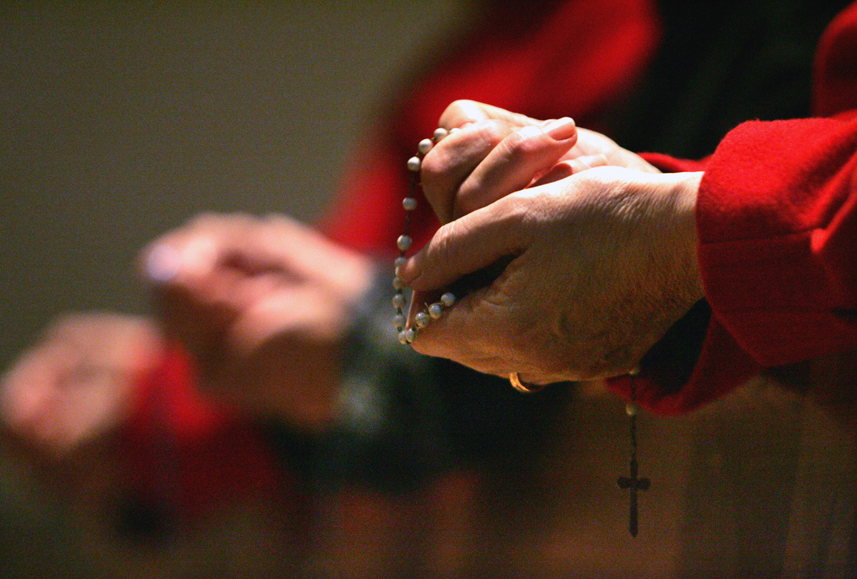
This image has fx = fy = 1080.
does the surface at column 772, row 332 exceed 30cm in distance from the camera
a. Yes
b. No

a

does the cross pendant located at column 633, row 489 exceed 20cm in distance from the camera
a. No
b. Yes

b

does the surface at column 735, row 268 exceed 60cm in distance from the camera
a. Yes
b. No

b

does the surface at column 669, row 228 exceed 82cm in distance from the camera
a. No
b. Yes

a

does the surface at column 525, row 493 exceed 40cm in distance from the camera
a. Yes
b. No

a

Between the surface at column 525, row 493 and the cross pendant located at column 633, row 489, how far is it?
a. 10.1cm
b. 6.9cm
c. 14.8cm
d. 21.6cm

b

